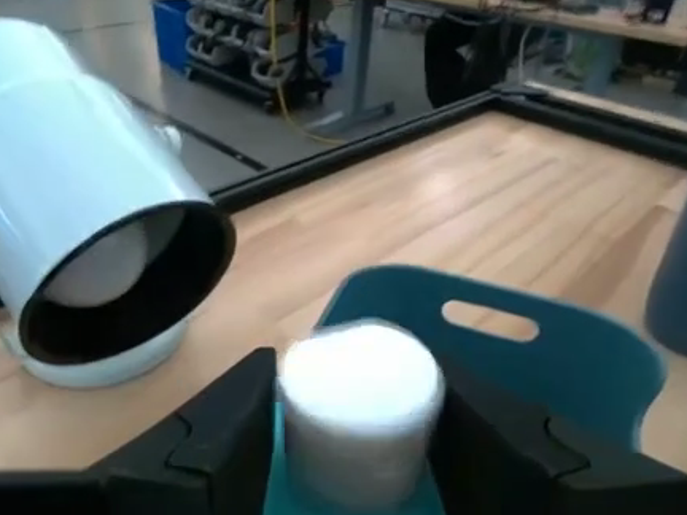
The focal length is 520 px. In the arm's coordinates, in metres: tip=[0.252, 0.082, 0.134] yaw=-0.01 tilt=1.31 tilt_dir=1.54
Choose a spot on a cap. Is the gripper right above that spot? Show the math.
Cap: at (360, 398)
Going straight down, the gripper lands at: (349, 375)
Gap right in the picture: about -0.001 m
Gap up in the picture: about -0.018 m
Picture right, in the arm's axes = (cos(yaw), sin(yaw)) = (cos(-0.01), sin(-0.01)) = (1.000, -0.010)
Picture up, in the arm's axes = (-sin(yaw), cos(yaw)) = (0.010, 1.000)
Move = gap right * picture right + gap up * picture up = -0.001 * (1.000, -0.010) + (-0.018) * (0.010, 1.000) = (-0.001, -0.018) m
New position = tip + move = (0.252, 0.082) + (-0.001, -0.018) = (0.251, 0.064) m
Length of the move = sqrt((-0.001)^2 + (-0.018)^2) = 0.018 m
Lined up (within 0.02 m)? 0.018 < 0.02, so yes
